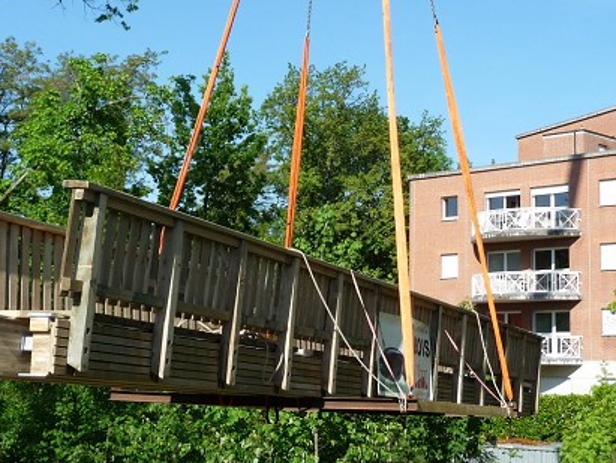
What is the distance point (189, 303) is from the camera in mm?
8506

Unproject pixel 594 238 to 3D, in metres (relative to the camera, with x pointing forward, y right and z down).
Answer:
(46.52, 11.52, 0.30)

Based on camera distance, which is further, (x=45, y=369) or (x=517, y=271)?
(x=517, y=271)

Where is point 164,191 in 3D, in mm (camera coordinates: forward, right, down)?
(34579, -4281, -1208)

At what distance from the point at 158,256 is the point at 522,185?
4254cm

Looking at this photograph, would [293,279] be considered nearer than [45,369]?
No

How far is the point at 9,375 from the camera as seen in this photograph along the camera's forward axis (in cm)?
764

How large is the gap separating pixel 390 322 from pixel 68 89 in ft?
168

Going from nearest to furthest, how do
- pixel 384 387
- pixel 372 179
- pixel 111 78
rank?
pixel 384 387, pixel 111 78, pixel 372 179

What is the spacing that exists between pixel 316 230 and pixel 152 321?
28.5 feet

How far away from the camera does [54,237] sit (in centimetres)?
973

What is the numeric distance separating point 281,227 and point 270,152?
29225 millimetres

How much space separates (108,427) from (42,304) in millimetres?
11279

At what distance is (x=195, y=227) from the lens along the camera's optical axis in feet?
27.6

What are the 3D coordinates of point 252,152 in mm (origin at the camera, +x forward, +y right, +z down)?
(37053, -1774, -2543)

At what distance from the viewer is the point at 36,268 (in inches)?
377

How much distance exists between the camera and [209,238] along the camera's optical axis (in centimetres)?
867

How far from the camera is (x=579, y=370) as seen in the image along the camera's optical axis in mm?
46203

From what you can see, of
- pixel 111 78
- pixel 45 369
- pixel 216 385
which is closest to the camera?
pixel 45 369

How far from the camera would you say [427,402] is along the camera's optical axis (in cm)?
1084

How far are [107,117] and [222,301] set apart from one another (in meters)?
24.0

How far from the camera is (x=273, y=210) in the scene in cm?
5858
